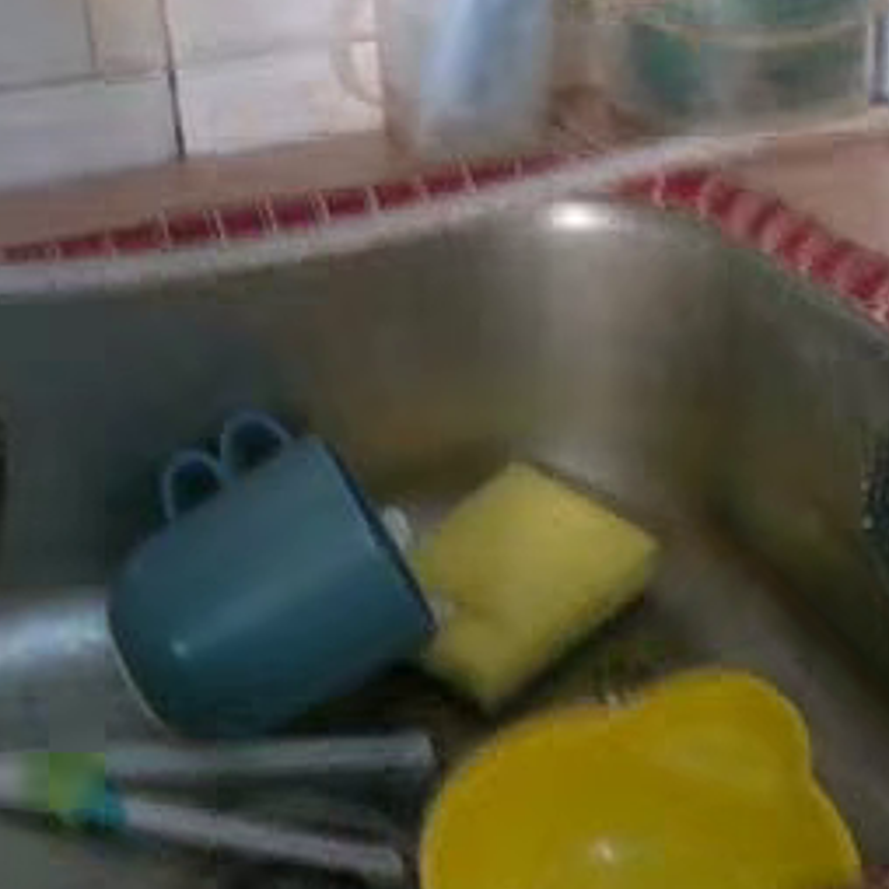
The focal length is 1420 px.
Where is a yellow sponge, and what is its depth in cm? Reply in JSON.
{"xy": [526, 565], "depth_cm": 51.4}
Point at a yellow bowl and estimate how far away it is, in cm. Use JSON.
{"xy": [596, 838], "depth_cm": 38.3}
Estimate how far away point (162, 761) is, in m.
0.462
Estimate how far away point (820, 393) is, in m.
0.449
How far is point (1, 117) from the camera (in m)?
0.542
